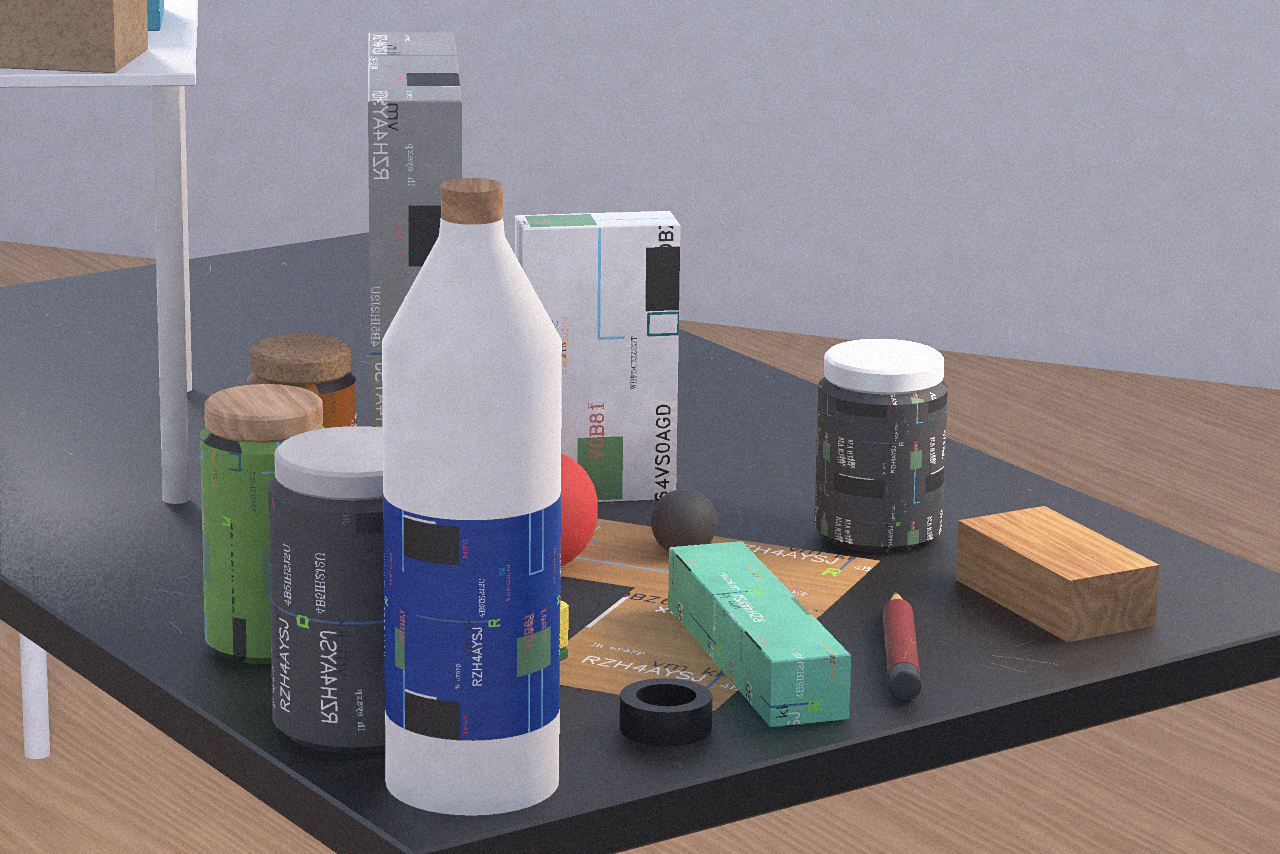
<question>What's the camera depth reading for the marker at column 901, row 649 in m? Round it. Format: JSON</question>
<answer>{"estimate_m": 2.0}</answer>
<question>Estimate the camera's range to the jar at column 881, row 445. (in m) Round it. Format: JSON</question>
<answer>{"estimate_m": 2.2}</answer>
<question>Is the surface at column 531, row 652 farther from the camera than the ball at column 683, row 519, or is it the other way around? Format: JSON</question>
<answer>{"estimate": "ball at column 683, row 519"}</answer>
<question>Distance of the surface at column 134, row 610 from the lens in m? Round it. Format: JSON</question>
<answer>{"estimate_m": 2.1}</answer>
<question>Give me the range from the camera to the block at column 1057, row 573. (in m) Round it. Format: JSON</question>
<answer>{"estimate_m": 2.1}</answer>
